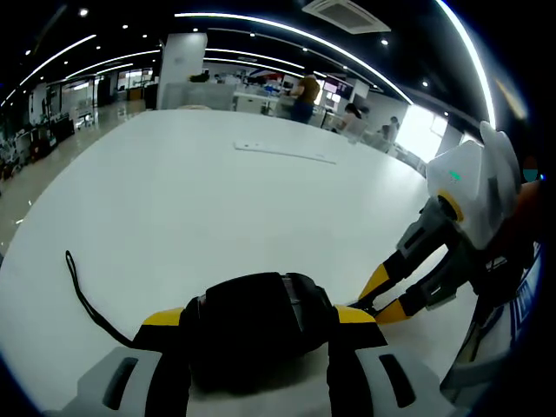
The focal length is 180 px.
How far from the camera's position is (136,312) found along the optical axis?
0.374ft

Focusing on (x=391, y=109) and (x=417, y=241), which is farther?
(x=391, y=109)

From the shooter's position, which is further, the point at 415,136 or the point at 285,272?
the point at 415,136

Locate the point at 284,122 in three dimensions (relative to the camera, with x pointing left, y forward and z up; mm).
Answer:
(-92, 884, 526)

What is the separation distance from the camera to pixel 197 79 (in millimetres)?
2461

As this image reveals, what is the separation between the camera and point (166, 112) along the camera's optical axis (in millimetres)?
670

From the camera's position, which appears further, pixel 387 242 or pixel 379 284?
pixel 387 242

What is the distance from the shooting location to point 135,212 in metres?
0.20

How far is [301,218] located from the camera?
263 mm

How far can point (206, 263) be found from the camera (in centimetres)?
17.3

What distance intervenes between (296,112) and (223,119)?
2.42 meters

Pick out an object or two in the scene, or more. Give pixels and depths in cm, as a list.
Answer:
- tape measure (256, 348): 6.7 cm

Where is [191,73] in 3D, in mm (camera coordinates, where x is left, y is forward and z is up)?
(2172, 3721, 4232)

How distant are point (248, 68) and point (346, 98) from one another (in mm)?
3630

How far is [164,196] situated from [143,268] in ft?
0.39

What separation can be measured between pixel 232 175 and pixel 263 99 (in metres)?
3.04

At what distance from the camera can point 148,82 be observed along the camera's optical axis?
337.8 centimetres

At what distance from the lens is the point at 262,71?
453.5cm
